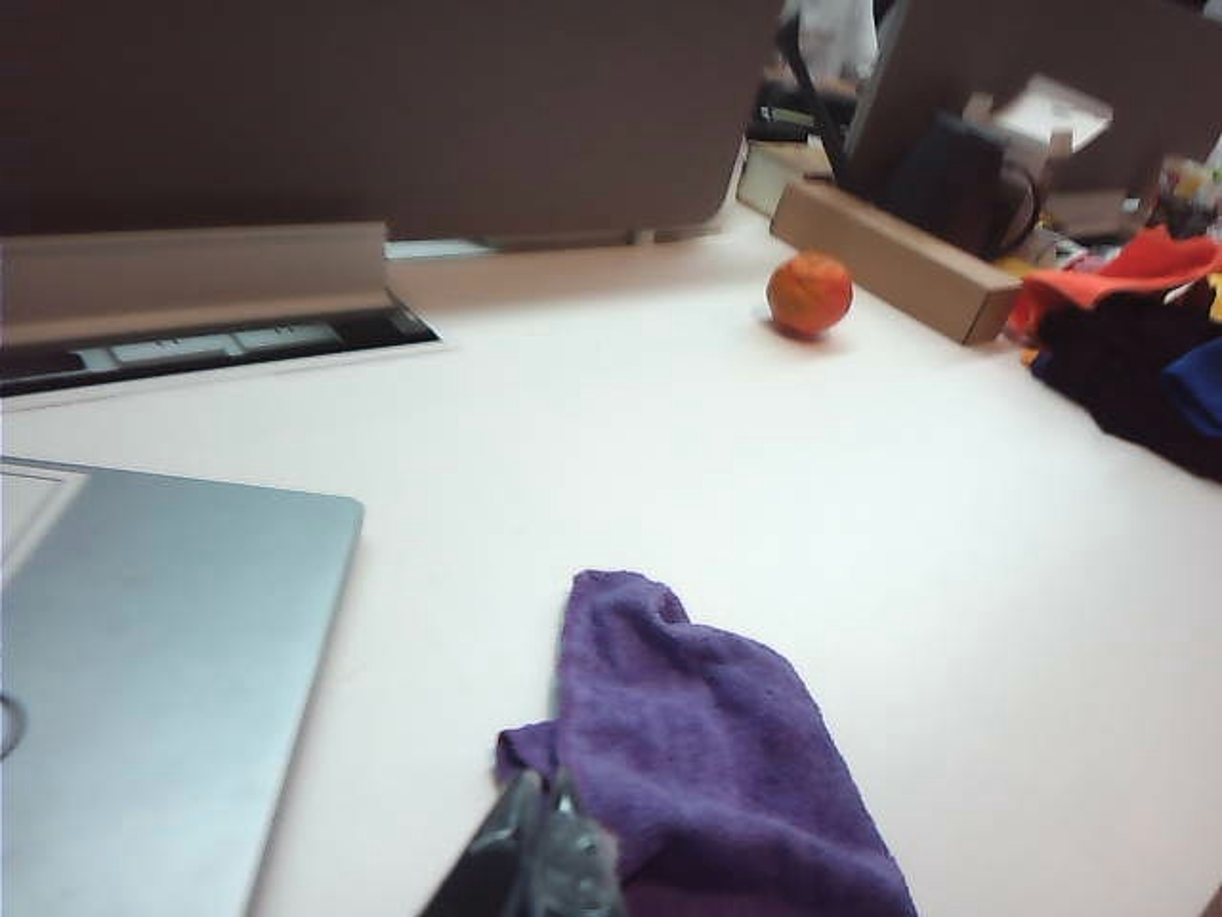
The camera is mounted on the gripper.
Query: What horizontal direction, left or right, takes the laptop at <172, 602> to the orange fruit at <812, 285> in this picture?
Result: right
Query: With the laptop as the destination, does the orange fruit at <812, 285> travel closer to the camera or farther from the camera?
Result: closer
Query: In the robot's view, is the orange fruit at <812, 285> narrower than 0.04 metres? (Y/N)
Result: N
